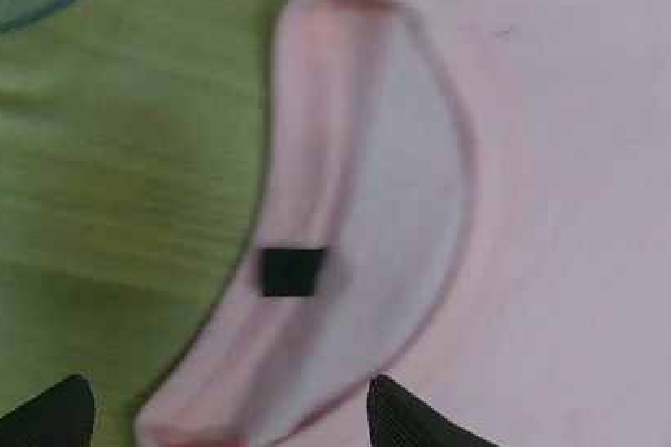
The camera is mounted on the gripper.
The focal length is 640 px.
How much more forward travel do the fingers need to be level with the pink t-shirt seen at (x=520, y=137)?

10.0 centimetres along the approach axis.

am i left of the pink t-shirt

Yes.

